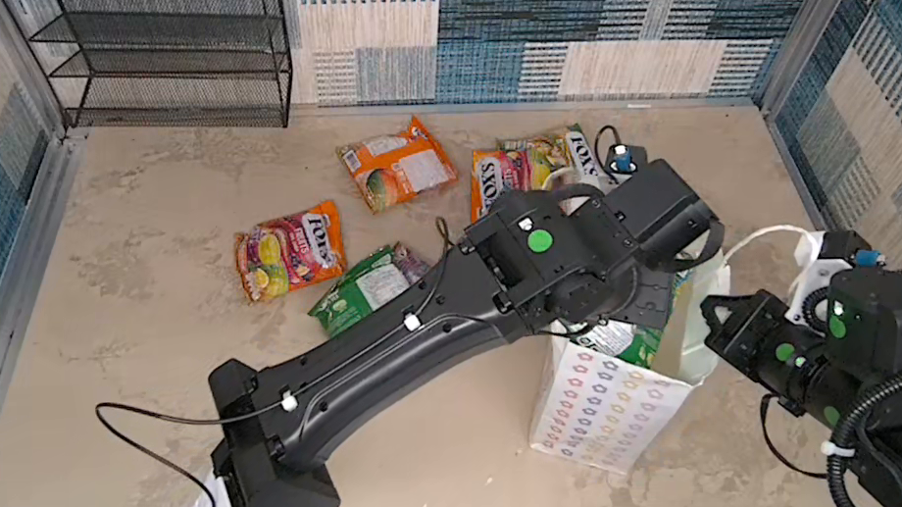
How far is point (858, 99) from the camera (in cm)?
106.3
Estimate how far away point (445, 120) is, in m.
1.22
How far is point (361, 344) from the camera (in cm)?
47.8
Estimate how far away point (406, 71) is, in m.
1.23
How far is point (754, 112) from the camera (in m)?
1.25
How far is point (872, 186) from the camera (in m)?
1.04
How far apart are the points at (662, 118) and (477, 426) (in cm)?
63.8
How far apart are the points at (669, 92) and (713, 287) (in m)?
0.64
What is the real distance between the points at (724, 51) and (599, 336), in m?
0.72
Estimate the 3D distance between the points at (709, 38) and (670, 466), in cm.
68.0
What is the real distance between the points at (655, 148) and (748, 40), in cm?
23.1
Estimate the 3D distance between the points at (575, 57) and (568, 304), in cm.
83.1
